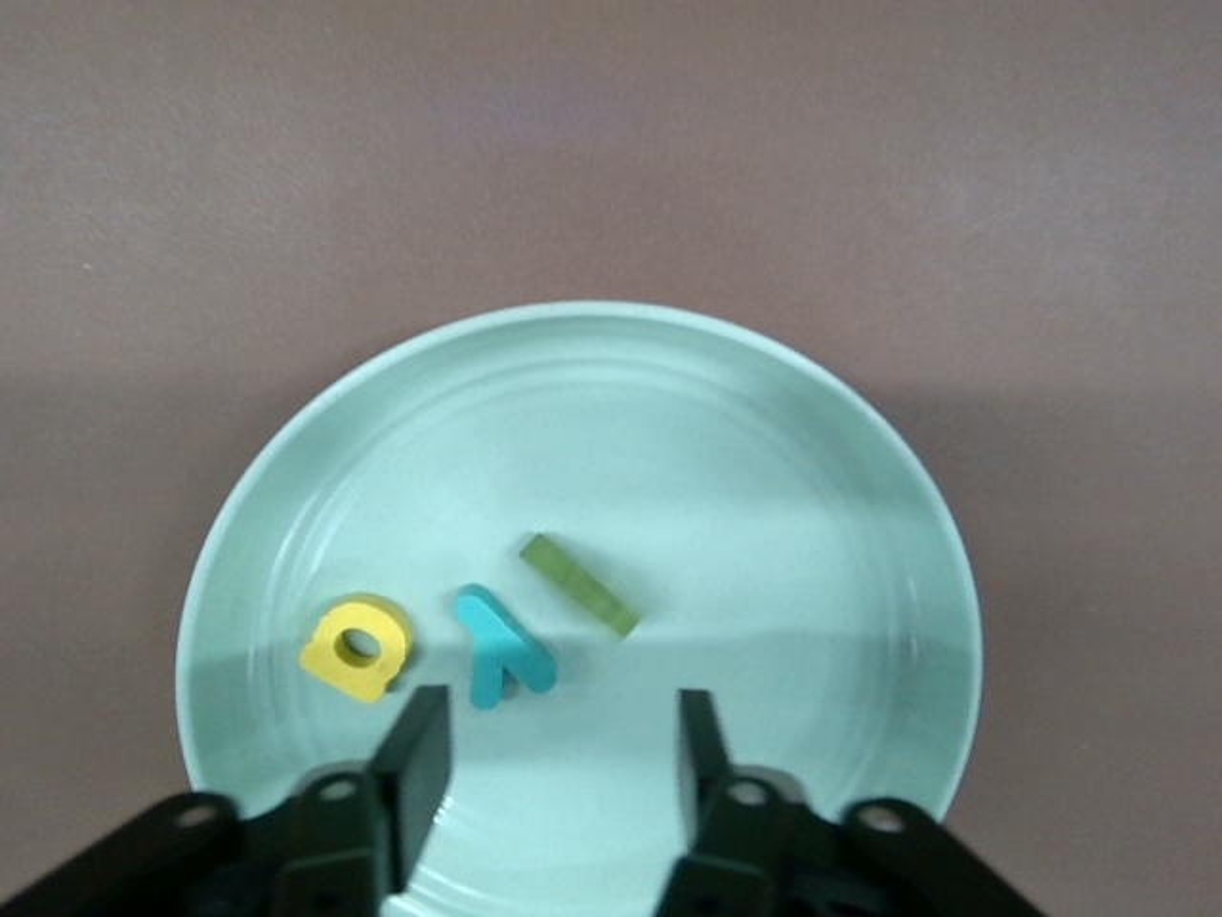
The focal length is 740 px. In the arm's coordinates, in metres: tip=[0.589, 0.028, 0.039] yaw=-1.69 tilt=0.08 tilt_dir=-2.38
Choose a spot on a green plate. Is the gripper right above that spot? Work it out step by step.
Green plate: at (745, 501)
Spot straight below the gripper: (565, 655)
Offset right in the picture ≈ 0.048 m
Offset up in the picture ≈ 0.043 m
Picture right, in the arm's axes = (cos(yaw), sin(yaw)) = (cos(-1.69), sin(-1.69)) = (-0.119, -0.993)
Picture up, in the arm's axes = (-sin(yaw), cos(yaw)) = (0.993, -0.119)
Move = offset right × picture right + offset up × picture up = 0.048 × (-0.119, -0.993) + 0.043 × (0.993, -0.119) = (0.037, -0.053) m
Target = tip + move = (0.589, 0.028) + (0.037, -0.053) = (0.626, -0.025) m
Length of the move = √(0.037² + (-0.053)²) = 0.065 m
Lined up (within 0.02 m)? 0.065 ≥ 0.02, so no
